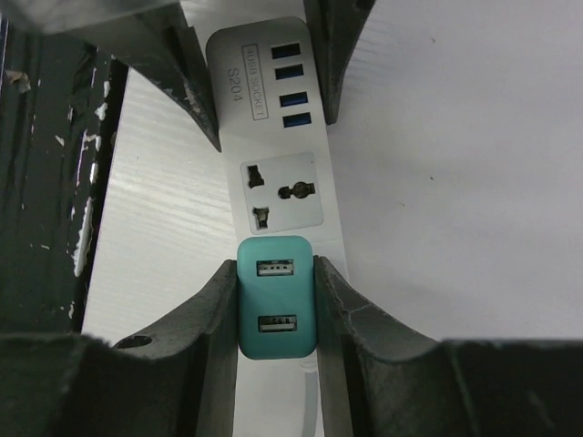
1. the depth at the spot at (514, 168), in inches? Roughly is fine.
Maybe 8 inches.
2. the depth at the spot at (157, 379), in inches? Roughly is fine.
Maybe 2 inches.
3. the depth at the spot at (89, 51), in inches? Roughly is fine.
Maybe 8 inches.
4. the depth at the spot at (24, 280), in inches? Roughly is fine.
Maybe 9 inches.
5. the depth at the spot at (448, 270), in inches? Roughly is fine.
Maybe 9 inches.
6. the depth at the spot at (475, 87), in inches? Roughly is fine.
Maybe 8 inches.
